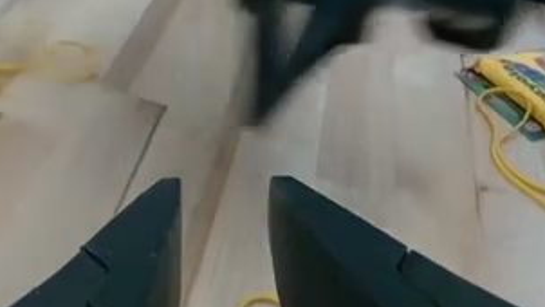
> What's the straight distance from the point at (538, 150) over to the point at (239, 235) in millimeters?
211 mm
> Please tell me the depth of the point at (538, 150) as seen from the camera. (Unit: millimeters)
387 mm
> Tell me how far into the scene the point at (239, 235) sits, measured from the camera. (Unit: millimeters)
277 mm
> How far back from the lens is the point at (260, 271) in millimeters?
267 mm
